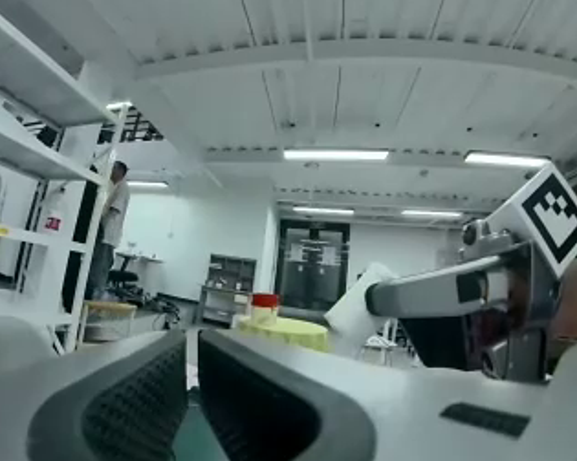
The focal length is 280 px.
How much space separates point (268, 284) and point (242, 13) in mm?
3866

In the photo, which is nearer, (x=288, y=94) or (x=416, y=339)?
(x=416, y=339)

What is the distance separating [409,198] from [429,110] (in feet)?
7.724

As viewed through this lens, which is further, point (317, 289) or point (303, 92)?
point (317, 289)

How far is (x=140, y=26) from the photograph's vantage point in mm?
1714

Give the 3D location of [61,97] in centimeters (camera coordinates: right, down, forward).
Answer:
(-125.0, -76.6, 109.8)

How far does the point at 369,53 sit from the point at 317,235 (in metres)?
3.303

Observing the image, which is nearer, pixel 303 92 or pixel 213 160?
pixel 303 92

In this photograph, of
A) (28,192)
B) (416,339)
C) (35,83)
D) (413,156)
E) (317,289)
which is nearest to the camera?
(416,339)

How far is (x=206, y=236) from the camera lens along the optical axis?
172.09 inches

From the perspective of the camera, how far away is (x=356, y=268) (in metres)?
5.114

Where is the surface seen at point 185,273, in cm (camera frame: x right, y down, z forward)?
(-162.4, 73.8, 429.5)

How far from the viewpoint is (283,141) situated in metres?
3.871

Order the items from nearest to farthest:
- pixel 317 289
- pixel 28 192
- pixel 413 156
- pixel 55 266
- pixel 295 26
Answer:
pixel 55 266
pixel 295 26
pixel 28 192
pixel 413 156
pixel 317 289

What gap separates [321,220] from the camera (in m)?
5.032

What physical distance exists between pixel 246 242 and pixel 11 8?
4.241 m

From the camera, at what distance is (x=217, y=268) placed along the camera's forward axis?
4.443 metres

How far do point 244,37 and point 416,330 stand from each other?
2473 mm

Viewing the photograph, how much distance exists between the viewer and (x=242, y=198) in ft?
14.668

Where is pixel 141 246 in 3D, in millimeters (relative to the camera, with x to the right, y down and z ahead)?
(-2440, 317, 4248)

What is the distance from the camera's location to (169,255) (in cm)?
428.0

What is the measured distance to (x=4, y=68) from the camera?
769 millimetres

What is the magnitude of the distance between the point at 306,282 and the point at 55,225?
4106mm
